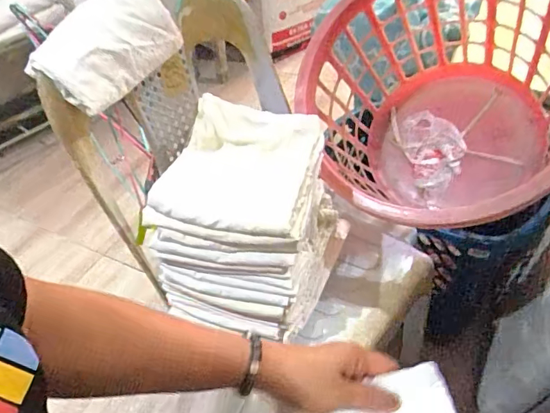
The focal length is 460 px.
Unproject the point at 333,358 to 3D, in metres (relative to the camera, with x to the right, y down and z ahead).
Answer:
(0.056, 0.144, 0.436)

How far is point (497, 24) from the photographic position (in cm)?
84.3

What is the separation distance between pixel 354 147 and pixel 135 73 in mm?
562

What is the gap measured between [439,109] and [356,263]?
0.498 meters

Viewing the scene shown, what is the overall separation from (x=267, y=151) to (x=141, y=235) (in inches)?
8.75

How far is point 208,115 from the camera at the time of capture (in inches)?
27.12

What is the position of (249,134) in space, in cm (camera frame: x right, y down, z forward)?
(-3.8, -10.7, 68.4)

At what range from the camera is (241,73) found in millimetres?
2205

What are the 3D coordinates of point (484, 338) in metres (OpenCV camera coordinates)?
(0.458, 0.287, 1.002)

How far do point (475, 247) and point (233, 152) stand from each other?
46.0cm

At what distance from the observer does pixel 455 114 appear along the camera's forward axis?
3.404 ft

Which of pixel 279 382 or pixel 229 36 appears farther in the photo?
pixel 229 36

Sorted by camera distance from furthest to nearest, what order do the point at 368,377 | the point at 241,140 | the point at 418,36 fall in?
the point at 418,36, the point at 241,140, the point at 368,377

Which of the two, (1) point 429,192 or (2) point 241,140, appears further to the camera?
(1) point 429,192

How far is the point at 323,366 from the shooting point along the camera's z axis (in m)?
0.432

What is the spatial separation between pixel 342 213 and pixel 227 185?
0.307 m

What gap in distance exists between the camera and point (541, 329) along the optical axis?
2.544 feet

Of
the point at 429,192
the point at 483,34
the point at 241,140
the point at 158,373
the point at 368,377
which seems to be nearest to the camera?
the point at 158,373

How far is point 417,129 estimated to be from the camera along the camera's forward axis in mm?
1023

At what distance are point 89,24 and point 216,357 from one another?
0.429 meters

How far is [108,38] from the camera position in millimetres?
582

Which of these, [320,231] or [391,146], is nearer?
[320,231]

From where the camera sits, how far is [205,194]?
587 millimetres
